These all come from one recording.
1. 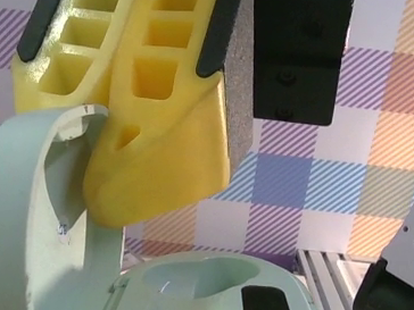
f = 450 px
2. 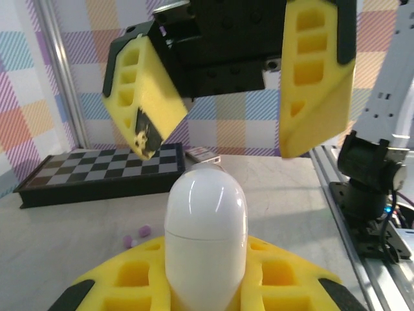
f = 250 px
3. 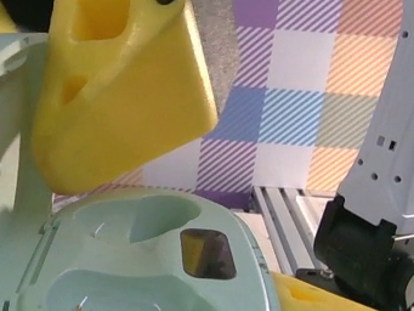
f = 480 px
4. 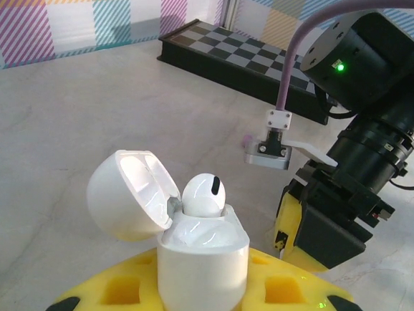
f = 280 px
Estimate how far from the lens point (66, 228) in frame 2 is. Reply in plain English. The camera sees point (66, 228) in frame 2 at a depth of 46.7 centimeters.
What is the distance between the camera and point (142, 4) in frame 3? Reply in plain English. Relative to the camera, point (142, 4) in frame 3 sits at a depth of 7.6 centimeters.
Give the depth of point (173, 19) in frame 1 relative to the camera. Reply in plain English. The estimated depth of point (173, 19) in frame 1 from the camera is 10.1 centimeters.
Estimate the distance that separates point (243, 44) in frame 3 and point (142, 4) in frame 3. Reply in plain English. A string stretched from point (243, 44) in frame 3 to point (142, 4) in frame 3 would measure 63.8 centimeters.
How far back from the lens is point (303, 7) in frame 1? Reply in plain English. From the lens, point (303, 7) in frame 1 is about 13.5 centimeters away.
